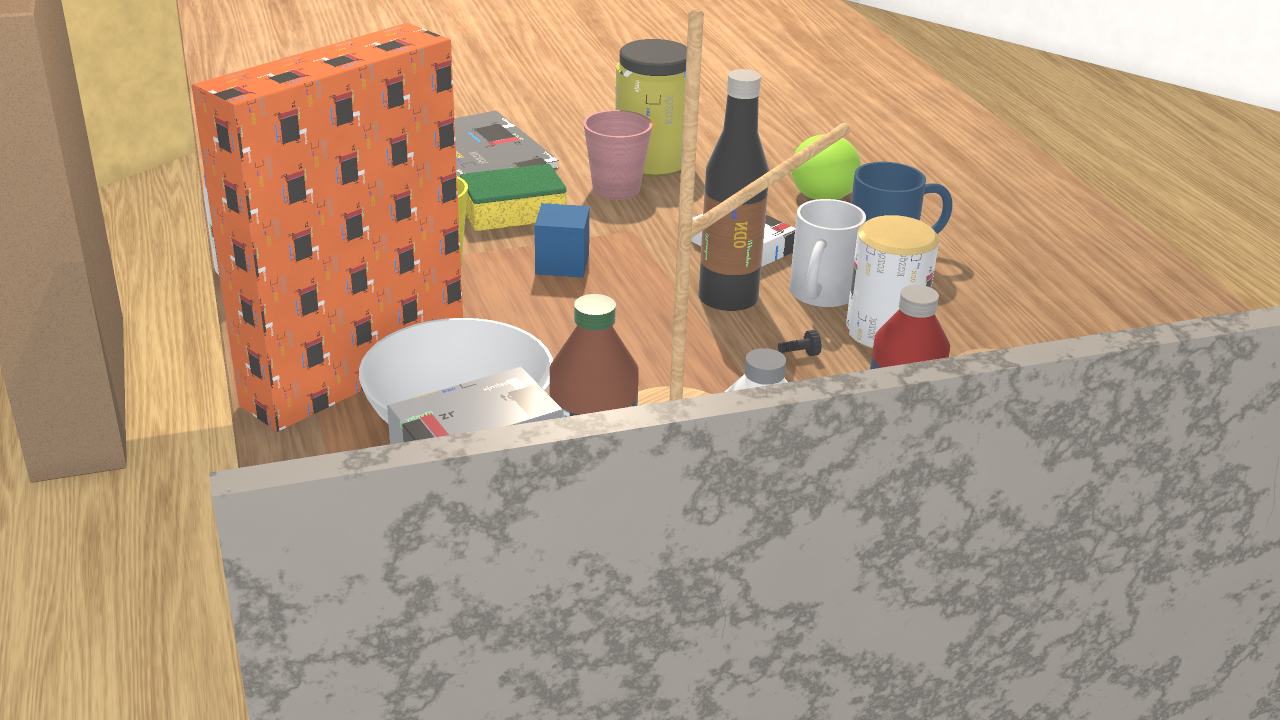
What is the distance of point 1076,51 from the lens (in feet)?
15.277

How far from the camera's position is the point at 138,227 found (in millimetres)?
3466

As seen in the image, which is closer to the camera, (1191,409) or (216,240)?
(1191,409)

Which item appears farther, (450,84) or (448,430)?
(450,84)

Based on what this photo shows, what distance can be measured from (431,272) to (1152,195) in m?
3.010

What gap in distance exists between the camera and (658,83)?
5.146 ft

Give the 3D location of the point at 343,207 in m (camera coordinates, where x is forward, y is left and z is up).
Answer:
(1.144, 0.240, 0.124)

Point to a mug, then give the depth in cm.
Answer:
(824, 251), 136.2 cm

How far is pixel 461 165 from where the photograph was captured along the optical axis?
5.323ft

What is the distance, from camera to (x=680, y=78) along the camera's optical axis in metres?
1.577

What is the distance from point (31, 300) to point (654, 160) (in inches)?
52.44

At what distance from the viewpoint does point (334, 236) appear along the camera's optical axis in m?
1.149

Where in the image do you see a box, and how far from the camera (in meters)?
(330, 211), 1.136 meters

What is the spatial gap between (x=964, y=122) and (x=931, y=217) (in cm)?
28.8

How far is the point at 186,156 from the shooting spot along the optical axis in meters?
3.821

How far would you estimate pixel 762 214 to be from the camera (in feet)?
4.398

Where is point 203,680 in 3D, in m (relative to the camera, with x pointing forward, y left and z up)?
(2.199, 0.680, -0.500)

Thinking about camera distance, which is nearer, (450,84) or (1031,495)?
(1031,495)

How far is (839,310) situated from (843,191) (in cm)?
22.6
